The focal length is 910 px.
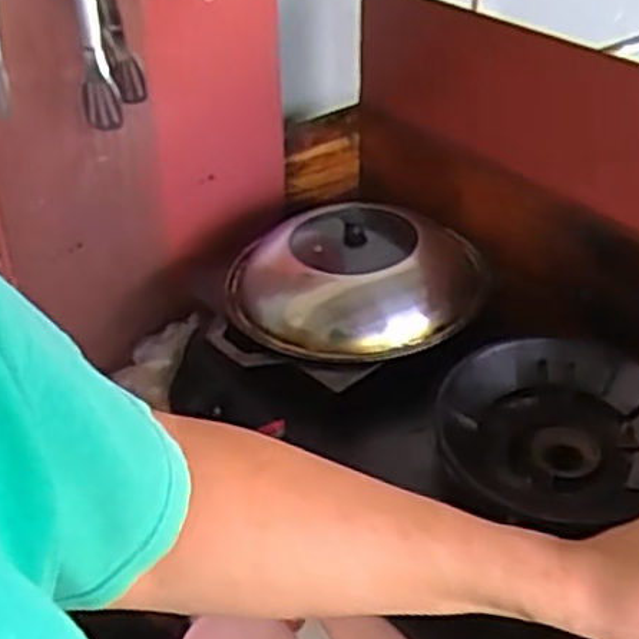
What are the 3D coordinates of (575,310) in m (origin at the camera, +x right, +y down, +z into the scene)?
(0.315, -0.011, 1.106)

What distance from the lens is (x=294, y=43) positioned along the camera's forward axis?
145.9 centimetres

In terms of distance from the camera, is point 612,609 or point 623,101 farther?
point 623,101

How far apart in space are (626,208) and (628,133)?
3.54 inches

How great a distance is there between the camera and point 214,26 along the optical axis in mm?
1075

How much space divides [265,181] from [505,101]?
362 mm

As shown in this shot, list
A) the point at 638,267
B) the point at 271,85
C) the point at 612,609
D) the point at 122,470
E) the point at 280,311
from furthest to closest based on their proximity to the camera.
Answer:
the point at 271,85
the point at 280,311
the point at 638,267
the point at 612,609
the point at 122,470

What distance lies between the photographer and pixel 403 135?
51.35 inches

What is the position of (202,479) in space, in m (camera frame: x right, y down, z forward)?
(-0.061, 0.084, 0.482)

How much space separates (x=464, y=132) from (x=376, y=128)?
5.24 inches

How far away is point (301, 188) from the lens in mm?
1378

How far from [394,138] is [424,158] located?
0.197 ft

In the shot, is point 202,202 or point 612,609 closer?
point 612,609

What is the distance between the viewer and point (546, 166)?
1197 millimetres

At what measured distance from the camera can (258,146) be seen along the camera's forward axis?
1277mm

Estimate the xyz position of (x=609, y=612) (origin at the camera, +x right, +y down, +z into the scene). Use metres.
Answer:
(0.153, 0.154, 0.478)

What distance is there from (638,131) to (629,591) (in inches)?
27.04

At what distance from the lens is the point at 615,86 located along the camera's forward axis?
1005 millimetres

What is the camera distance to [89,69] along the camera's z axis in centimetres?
99.0

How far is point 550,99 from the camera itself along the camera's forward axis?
1.123 meters

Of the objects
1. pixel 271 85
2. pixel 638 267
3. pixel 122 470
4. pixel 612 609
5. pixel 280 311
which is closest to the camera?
pixel 122 470
